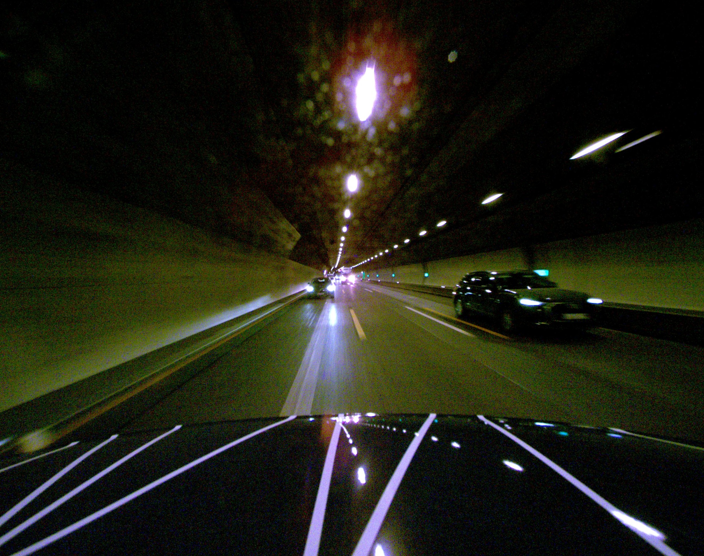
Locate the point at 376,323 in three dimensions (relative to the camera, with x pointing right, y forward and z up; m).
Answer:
(0.82, 9.22, -1.54)

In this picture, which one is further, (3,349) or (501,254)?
(501,254)

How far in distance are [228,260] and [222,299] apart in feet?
5.35

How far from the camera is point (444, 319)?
376 inches

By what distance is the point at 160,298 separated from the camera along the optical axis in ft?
20.1

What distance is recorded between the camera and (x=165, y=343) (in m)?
5.87

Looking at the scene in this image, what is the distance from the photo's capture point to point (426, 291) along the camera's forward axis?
69.0ft

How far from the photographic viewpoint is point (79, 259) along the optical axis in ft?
13.8

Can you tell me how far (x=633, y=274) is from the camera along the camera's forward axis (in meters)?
11.1

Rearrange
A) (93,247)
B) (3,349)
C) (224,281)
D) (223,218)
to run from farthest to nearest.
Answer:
(224,281)
(223,218)
(93,247)
(3,349)

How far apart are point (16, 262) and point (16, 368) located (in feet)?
4.43

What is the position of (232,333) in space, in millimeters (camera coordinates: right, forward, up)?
(-3517, 7839, -1643)

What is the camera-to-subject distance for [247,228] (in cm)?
1103

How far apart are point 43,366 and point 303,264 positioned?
27.9 meters

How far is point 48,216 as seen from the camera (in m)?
3.70

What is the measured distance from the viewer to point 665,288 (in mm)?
10036

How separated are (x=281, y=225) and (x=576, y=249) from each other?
15.0 meters

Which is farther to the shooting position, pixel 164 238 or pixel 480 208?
pixel 480 208

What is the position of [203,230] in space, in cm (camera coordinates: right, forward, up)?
(-441, 787, 140)

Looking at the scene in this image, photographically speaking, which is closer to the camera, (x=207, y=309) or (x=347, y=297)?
(x=207, y=309)

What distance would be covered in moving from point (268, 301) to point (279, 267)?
468 cm

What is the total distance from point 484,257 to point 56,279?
23.3 m

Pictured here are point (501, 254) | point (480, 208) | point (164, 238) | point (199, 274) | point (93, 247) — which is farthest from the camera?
point (501, 254)
